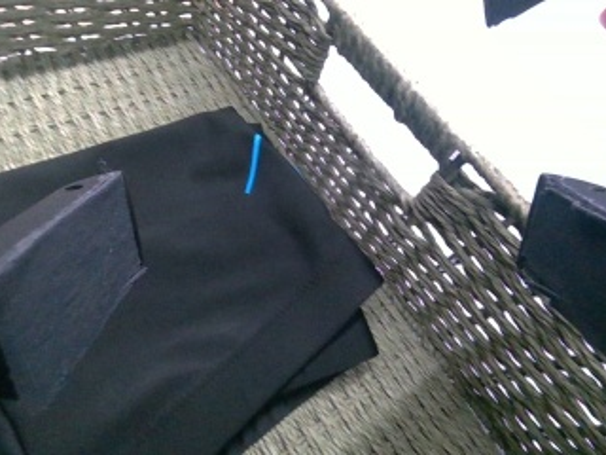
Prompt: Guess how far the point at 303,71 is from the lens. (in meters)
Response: 0.218

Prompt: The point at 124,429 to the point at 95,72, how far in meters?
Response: 0.229

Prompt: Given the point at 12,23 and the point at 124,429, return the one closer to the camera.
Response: point at 124,429

